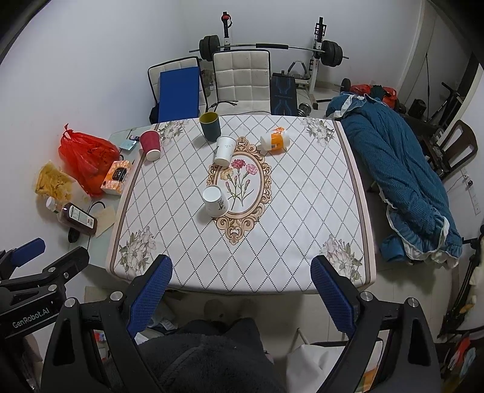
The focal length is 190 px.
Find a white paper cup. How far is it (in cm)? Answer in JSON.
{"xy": [215, 201], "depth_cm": 50.2}
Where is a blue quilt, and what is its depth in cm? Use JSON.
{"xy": [389, 149], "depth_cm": 107.2}
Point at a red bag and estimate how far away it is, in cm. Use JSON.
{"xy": [89, 156], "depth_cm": 56.4}
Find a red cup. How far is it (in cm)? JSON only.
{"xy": [150, 138], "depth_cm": 65.7}
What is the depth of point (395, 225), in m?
0.923
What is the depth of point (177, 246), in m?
0.540
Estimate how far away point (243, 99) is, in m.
1.289
